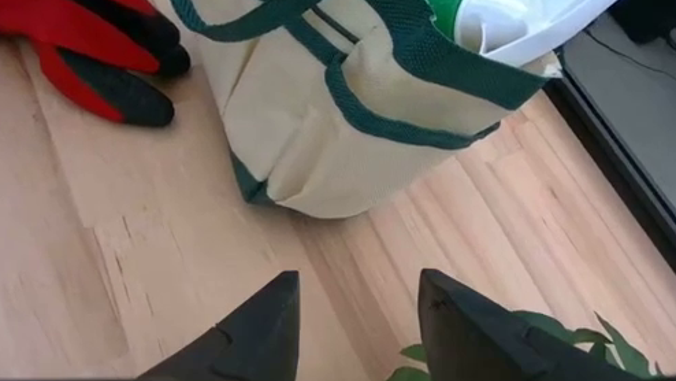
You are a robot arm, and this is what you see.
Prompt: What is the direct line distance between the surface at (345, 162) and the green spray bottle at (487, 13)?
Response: 3.5 inches or so.

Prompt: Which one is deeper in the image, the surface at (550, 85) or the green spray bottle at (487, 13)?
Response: The surface at (550, 85) is further.

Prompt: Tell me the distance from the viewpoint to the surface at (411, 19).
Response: That's 6.8 inches.

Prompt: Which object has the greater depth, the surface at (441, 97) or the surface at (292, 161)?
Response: My answer is the surface at (292, 161).

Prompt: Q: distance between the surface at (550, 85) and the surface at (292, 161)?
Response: Roughly 11.4 inches in a straight line.

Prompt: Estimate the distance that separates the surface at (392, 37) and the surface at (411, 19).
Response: approx 0.4 inches

